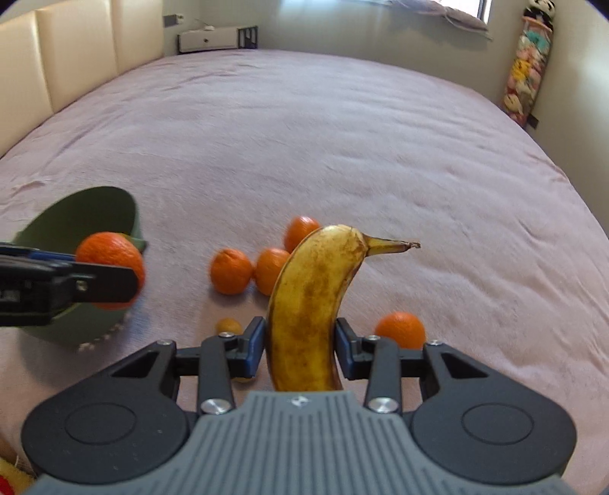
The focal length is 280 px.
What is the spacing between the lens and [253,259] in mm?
315

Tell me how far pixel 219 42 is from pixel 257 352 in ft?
7.069

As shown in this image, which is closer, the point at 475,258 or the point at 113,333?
the point at 113,333

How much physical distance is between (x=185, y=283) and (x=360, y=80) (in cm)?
94.9

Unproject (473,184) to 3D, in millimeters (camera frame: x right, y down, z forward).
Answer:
(325, -135, 453)

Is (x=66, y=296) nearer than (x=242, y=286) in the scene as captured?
Yes

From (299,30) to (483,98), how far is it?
4.790ft

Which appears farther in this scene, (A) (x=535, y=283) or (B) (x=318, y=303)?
(A) (x=535, y=283)

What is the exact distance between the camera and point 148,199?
14.93 inches

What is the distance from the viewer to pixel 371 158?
478 mm

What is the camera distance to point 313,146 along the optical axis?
0.494 metres

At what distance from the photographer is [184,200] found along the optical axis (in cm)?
38.0

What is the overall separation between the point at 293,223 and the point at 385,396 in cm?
26.0

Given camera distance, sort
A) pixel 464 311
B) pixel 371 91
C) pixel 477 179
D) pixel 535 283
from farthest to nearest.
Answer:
pixel 371 91 > pixel 477 179 > pixel 535 283 > pixel 464 311

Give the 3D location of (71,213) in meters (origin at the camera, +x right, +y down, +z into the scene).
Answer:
(-0.294, -0.056, 0.277)

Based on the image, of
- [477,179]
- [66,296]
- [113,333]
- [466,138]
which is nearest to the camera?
[66,296]

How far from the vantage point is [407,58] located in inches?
66.75

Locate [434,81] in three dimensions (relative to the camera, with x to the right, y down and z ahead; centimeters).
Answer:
(65.8, -85.5, 109.0)

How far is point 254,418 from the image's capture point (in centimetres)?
5.4

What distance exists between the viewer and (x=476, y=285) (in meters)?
0.300

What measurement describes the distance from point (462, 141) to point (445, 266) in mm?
470

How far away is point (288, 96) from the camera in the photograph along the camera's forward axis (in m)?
0.698

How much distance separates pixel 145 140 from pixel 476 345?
0.676 metres
